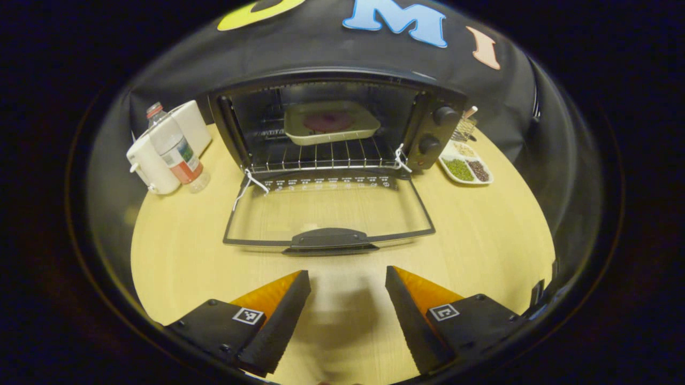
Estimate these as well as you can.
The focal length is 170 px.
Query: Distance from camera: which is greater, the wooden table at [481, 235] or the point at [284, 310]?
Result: the wooden table at [481, 235]
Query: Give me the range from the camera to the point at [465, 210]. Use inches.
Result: 9.9 in
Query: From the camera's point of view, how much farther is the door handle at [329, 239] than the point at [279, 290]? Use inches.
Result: 2.9 in
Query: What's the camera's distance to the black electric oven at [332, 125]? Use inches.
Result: 10.1 in
